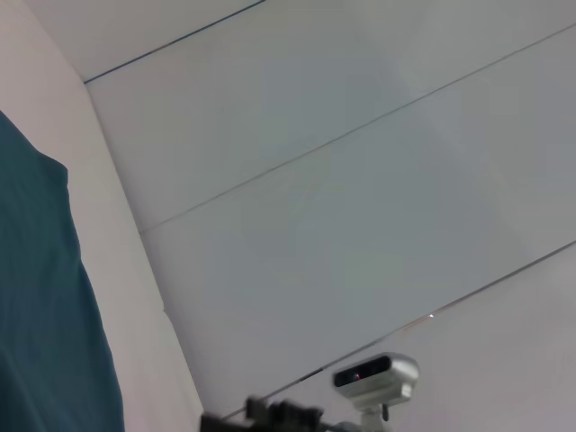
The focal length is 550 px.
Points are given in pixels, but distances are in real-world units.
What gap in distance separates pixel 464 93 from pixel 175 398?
776 mm

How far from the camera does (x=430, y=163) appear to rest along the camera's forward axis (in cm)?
103.6

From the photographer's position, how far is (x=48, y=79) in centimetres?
93.1

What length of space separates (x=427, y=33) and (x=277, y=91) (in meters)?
0.333

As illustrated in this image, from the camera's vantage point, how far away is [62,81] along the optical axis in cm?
102.5

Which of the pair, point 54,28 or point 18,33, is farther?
point 54,28

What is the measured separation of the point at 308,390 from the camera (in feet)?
2.991

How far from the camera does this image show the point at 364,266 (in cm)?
97.7

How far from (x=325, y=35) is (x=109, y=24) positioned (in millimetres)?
448

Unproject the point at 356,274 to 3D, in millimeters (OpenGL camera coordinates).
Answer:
(133, -97, -974)

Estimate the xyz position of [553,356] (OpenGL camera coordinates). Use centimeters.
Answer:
(43.1, -21.7, -87.7)

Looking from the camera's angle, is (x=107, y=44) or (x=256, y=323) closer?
(x=256, y=323)

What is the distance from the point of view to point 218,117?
114.3cm

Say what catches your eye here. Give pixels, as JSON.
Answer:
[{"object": "stand", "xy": [370, 418]}]

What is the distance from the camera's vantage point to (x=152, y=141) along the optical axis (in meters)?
1.145

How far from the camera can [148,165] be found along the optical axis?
44.26 inches

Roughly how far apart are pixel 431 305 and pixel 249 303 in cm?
31.5

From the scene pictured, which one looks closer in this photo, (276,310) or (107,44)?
(276,310)
